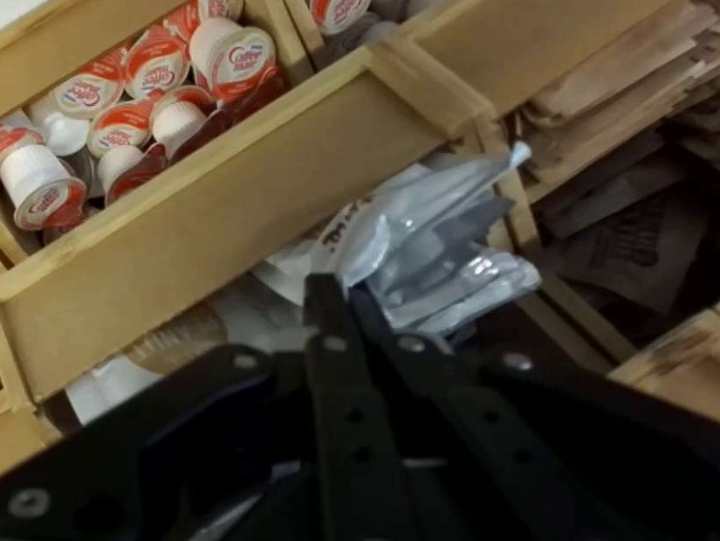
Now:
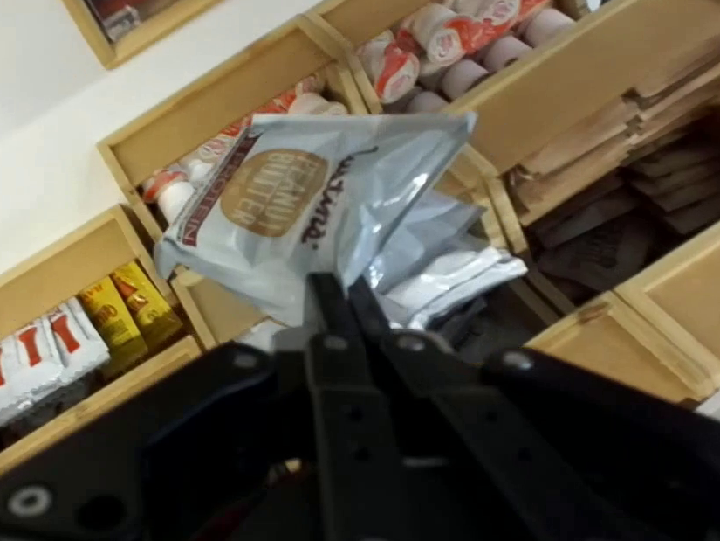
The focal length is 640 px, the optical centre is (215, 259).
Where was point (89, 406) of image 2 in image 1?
out of view
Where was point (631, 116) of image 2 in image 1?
[701, 28]
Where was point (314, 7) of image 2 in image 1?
out of view
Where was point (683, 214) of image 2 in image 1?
out of view
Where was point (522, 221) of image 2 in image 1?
[530, 199]
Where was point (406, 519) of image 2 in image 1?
on the gripper
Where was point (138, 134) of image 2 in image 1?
out of view
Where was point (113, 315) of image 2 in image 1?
out of view
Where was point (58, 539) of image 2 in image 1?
on the gripper
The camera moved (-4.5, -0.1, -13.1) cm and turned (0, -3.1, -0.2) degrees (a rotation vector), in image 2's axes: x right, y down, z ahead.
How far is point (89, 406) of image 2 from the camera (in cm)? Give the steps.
In image 1: out of view, so can't triangulate
Depth ≈ 39.2 cm
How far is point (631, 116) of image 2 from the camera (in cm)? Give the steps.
In image 1: (701, 28)
Lens distortion: small
With the camera's turn undone = (701, 28) rotated by (0, 3.1, 0.2) degrees = (759, 20)
Disparity in x = 759 − 631 = 128 px
Pixels from centre = 759 − 215 = 544 px
Depth = (focal length × move right − pixels from centre × move ahead) ÷ disparity = (640 × (-4.5) − 544 × (-13.1)) ÷ 128 = (-2880 − (-7126.4)) ÷ 128 = 4246.4 ÷ 128 = 33.2 cm
